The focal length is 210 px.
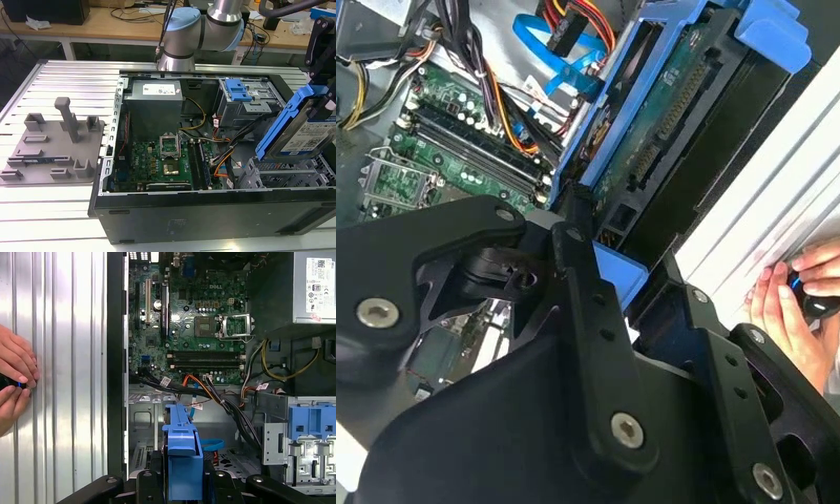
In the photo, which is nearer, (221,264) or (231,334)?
(221,264)

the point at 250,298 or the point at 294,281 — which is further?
the point at 250,298

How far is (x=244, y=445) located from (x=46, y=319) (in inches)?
19.38

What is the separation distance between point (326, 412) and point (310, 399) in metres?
0.026

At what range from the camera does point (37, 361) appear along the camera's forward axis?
0.431 meters

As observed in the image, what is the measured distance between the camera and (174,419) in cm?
17.8

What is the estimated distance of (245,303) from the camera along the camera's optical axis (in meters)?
0.435

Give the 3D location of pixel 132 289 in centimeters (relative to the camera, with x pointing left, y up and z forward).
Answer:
(6.9, 18.2, 41.7)

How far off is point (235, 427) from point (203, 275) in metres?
0.330

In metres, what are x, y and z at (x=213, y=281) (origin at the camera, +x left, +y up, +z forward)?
(-0.096, 0.204, 0.427)

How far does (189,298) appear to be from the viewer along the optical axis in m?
0.421

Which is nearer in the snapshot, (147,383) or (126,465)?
(126,465)

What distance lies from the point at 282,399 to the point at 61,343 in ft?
1.394

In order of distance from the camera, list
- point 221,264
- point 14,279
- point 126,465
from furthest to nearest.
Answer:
1. point 14,279
2. point 221,264
3. point 126,465

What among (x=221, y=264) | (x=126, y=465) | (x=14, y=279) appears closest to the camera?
(x=126, y=465)

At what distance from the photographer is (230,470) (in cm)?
36.8

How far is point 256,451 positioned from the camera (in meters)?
0.328

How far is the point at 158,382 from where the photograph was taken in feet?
1.196

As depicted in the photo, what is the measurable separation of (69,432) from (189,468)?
0.386 meters

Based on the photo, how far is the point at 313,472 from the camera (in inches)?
11.80

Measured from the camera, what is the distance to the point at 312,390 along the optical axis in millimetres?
391

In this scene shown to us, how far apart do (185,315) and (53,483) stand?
45.0 centimetres

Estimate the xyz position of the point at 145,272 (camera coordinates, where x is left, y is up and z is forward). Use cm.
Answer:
(4.3, 21.8, 41.9)
